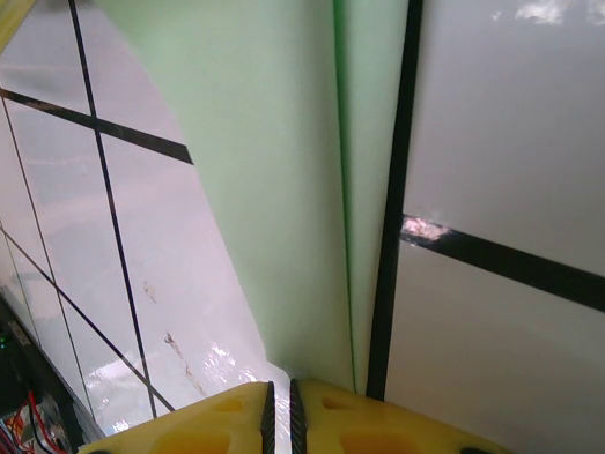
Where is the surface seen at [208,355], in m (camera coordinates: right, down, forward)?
(-0.026, 0.035, 0.123)

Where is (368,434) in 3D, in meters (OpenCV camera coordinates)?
(0.010, 0.032, 0.069)

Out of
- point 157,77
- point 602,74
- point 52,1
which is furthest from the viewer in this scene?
point 52,1

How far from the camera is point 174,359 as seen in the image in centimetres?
14.2

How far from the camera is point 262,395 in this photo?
0.268 feet

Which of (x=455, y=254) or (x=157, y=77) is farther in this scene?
(x=157, y=77)

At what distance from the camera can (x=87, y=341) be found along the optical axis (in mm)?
220

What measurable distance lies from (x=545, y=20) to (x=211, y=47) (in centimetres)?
4.9

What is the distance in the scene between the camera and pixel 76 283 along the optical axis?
198 millimetres

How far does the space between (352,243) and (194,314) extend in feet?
0.209

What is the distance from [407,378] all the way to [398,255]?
0.021 m

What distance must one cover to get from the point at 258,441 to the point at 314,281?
0.089ft

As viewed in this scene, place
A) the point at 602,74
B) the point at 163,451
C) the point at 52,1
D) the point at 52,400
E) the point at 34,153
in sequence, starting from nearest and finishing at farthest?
1. the point at 602,74
2. the point at 163,451
3. the point at 52,1
4. the point at 34,153
5. the point at 52,400

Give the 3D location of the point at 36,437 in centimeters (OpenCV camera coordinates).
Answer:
(-20.4, 16.1, 33.3)

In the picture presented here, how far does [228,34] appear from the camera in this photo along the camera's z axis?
0.230 ft

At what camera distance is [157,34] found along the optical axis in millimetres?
82

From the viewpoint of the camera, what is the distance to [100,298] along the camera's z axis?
0.181m

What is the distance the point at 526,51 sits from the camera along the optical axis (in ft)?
0.154

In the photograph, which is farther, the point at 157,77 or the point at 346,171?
the point at 157,77

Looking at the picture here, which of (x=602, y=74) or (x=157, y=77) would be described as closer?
(x=602, y=74)

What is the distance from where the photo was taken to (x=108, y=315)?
0.592 feet

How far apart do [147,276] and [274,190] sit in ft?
0.250
